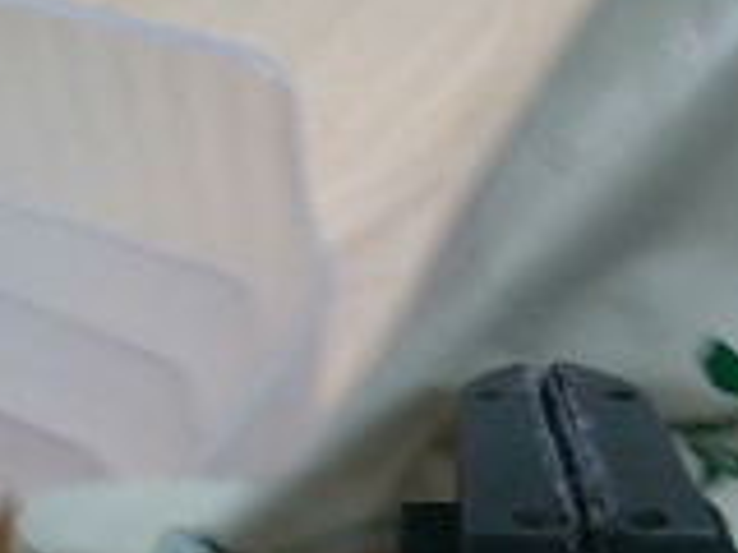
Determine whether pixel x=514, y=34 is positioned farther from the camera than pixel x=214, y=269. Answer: yes
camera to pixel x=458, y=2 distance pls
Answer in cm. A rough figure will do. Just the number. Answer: 44
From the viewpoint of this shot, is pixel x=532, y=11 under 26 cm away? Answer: no
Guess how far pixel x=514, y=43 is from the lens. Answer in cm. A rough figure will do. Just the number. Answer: 41
